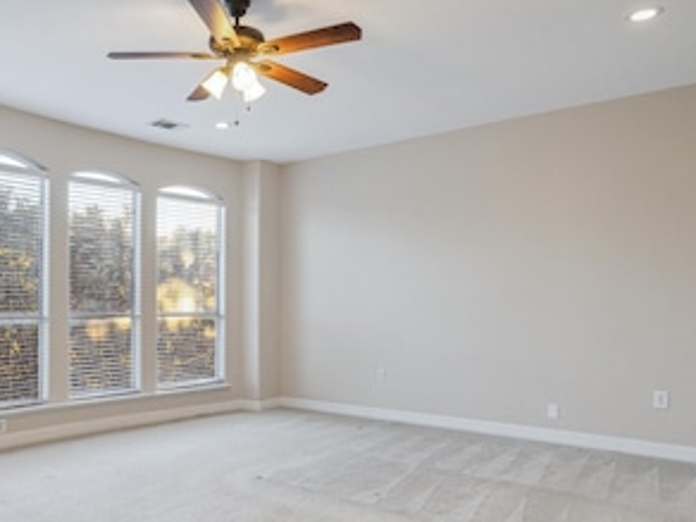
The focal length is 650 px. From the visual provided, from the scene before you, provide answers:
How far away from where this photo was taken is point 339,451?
204 inches

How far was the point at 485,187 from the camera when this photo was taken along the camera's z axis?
21.0 feet

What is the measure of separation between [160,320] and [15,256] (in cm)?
172

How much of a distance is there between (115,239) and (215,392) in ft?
6.62

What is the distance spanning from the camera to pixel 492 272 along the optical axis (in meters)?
6.30

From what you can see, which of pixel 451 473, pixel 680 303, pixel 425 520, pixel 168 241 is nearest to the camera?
pixel 425 520

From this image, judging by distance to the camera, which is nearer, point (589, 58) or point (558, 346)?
point (589, 58)

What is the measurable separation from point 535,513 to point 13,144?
15.4 ft

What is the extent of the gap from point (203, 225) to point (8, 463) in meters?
3.47

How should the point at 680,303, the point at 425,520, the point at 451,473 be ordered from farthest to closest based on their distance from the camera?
the point at 680,303 → the point at 451,473 → the point at 425,520

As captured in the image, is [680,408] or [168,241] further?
[168,241]

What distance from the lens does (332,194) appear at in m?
7.26

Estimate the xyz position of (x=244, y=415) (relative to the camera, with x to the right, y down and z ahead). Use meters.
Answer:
(-1.13, 1.67, 6.70)

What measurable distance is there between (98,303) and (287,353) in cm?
245

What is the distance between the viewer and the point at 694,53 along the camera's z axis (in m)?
4.91

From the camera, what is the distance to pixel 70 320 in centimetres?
539

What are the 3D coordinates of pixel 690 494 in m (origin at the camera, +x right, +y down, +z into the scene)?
(2.09, 1.50, 4.43)

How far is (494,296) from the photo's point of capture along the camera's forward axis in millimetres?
6267

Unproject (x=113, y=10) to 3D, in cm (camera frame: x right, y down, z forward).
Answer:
(-132, -137, 357)

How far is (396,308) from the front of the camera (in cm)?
677

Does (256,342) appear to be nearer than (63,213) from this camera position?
No

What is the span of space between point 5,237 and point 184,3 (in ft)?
8.67

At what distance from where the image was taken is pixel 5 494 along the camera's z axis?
354cm
